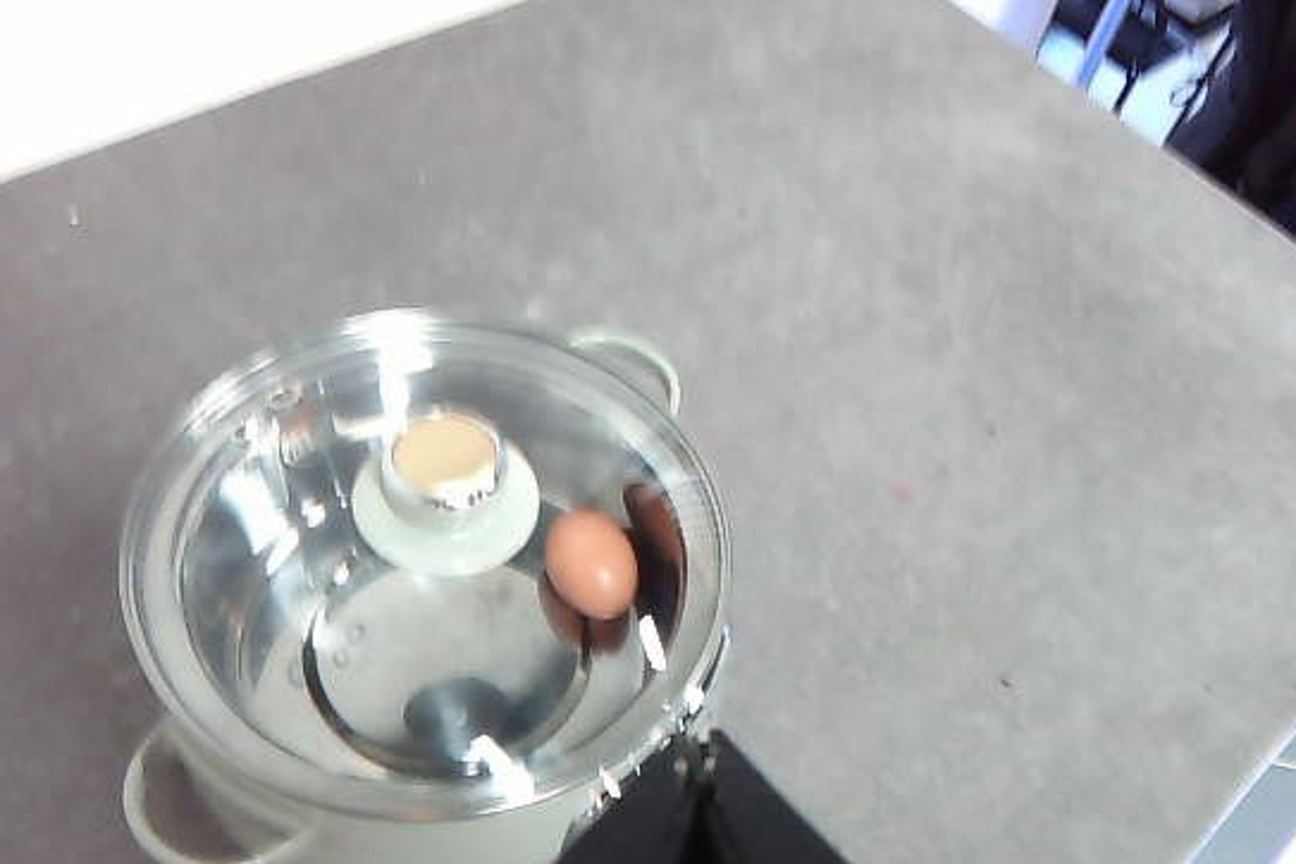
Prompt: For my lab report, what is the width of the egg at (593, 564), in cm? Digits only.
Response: 4

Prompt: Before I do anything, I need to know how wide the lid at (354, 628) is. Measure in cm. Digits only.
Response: 24

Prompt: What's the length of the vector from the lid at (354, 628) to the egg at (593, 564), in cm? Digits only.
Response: 12

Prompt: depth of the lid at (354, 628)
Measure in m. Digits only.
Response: 0.54

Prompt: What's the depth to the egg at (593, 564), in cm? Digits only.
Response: 52

